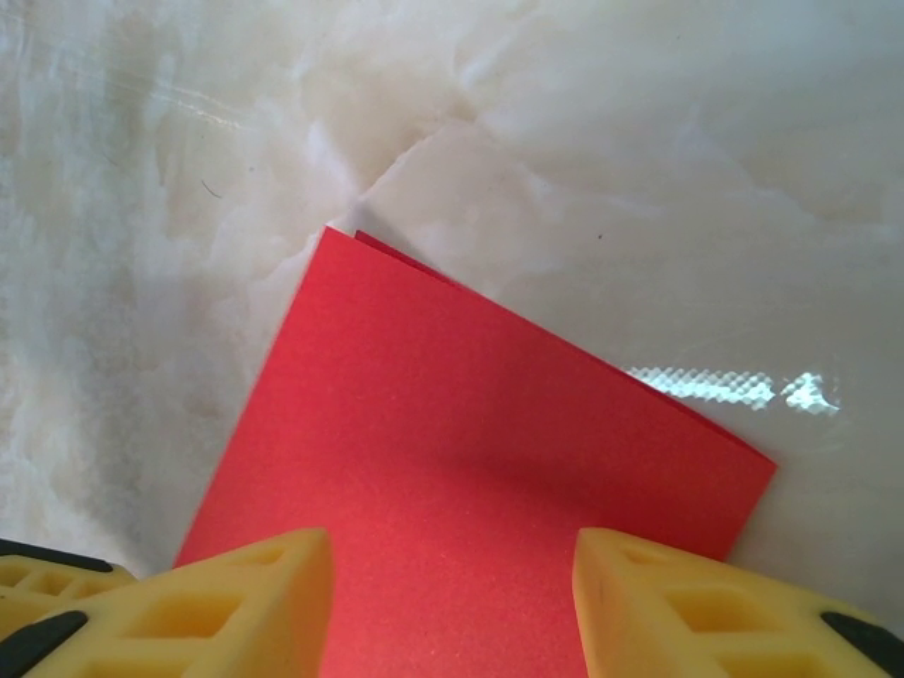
tool tip to the red sheet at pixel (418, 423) (centimeters):
2.8
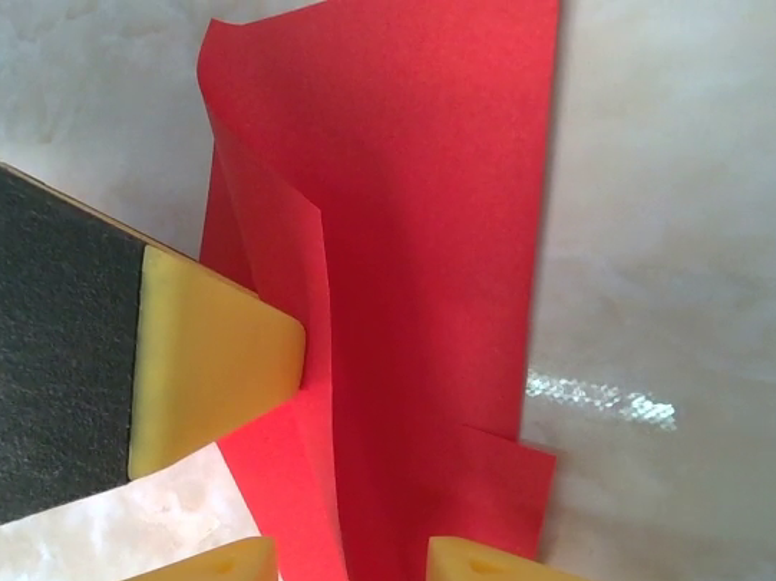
tool tip to the red paper sheet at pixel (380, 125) (centimeters):
9.3
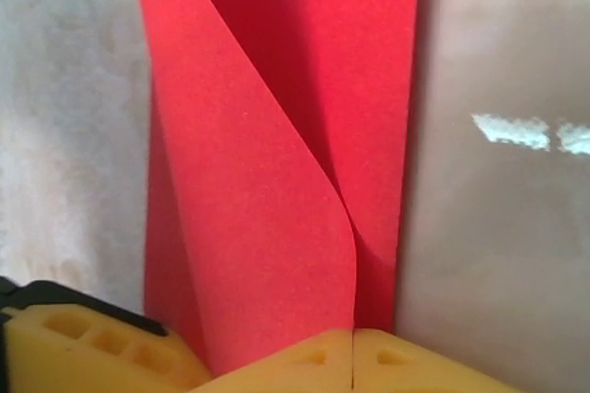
tool tip to the red paper sheet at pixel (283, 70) (centimeters):
5.4
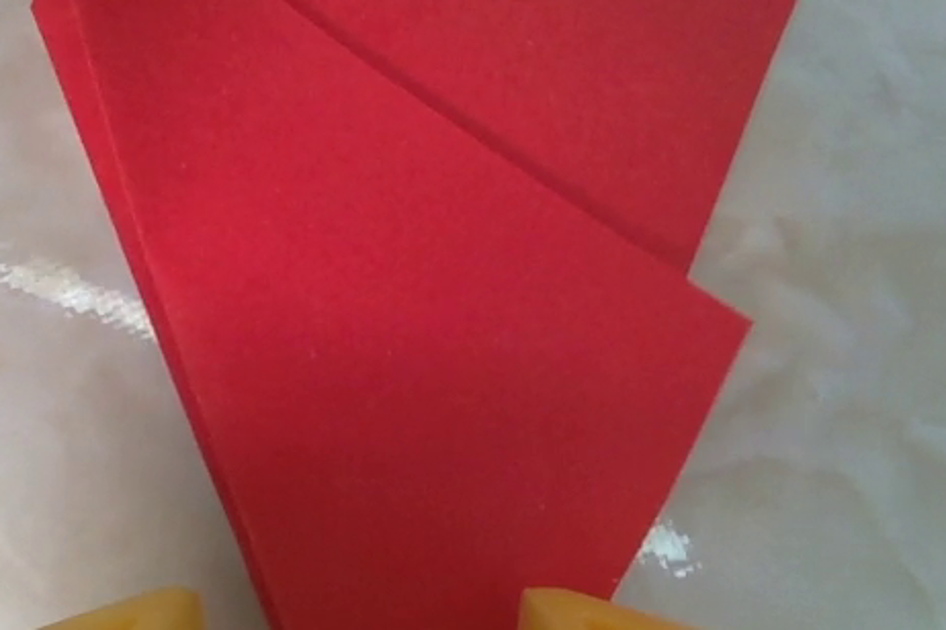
tool tip to the red paper sheet at pixel (447, 387) (centimeters):
3.1
